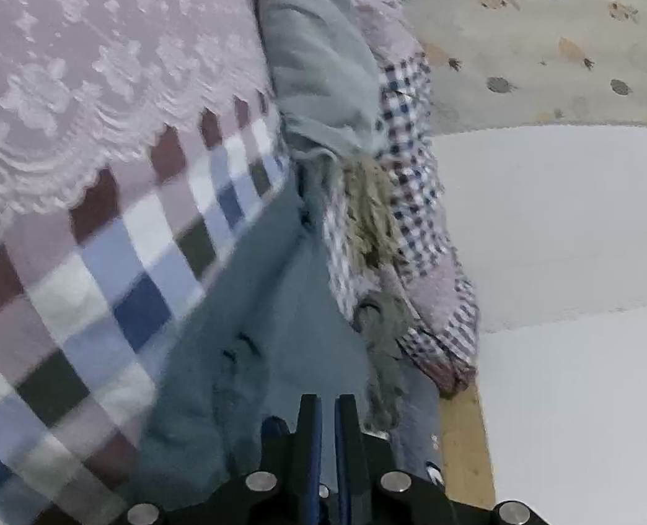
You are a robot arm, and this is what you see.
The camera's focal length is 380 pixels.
depth of the spot at pixel 416,442
Reply in plain English.
Relative to the camera, the spot at pixel 416,442 sits at a depth of 44.0 inches.
Which is farther out, the spot at pixel 324,131 or the spot at pixel 459,52? Reply in plain English.
Measured from the camera, the farther of the spot at pixel 324,131 and the spot at pixel 459,52 is the spot at pixel 459,52.
does the spot at pixel 99,51 exceed 3 inches in distance from the camera
Yes or no?
Yes
What distance separates the spot at pixel 460,164 from the camera? Reply in plain English.
Looking through the camera, the spot at pixel 460,164 is about 56.9 inches away.
How distant is the spot at pixel 459,52 from the spot at pixel 324,131? Reply in plain English.
The distance from the spot at pixel 324,131 to the spot at pixel 459,52 is 45.2 inches.
